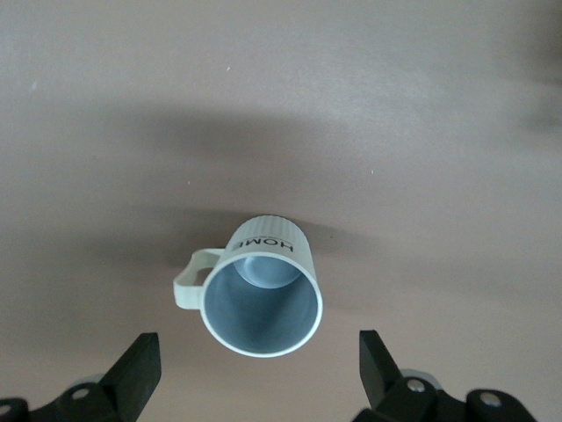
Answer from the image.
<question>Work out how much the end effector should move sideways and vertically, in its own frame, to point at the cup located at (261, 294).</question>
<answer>0.8 cm to the left, then 3.6 cm down</answer>
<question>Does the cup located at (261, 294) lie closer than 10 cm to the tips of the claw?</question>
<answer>No</answer>
